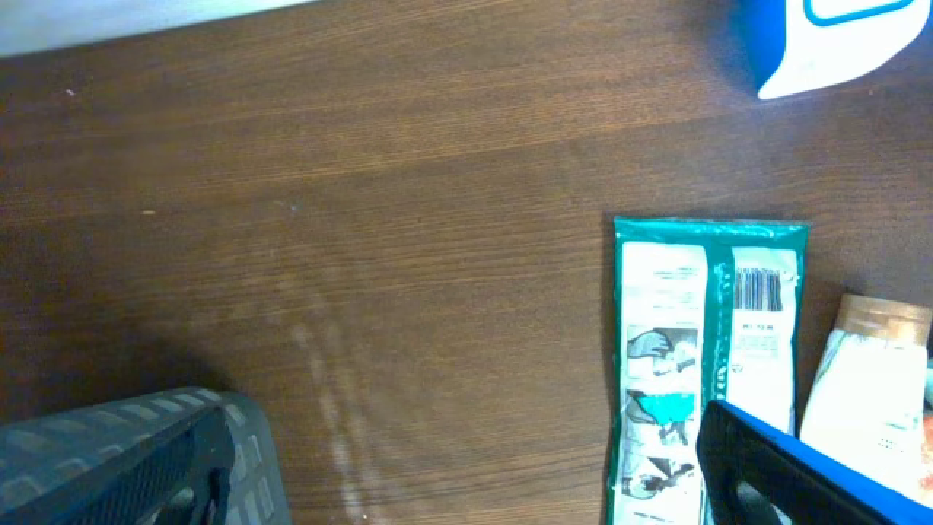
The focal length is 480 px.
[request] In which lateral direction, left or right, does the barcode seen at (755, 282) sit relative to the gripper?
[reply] right
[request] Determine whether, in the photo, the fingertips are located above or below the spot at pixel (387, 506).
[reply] above
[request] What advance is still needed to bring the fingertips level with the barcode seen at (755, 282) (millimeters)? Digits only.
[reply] 234
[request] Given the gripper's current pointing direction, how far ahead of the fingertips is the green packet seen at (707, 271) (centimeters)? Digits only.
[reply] 23.8
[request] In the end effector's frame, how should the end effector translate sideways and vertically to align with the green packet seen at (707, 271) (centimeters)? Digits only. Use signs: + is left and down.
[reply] [-17.6, 8.6]
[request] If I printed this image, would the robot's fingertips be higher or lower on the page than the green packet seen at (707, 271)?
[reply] lower
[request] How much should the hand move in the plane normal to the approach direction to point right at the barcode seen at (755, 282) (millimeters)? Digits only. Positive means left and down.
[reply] [-211, 92]
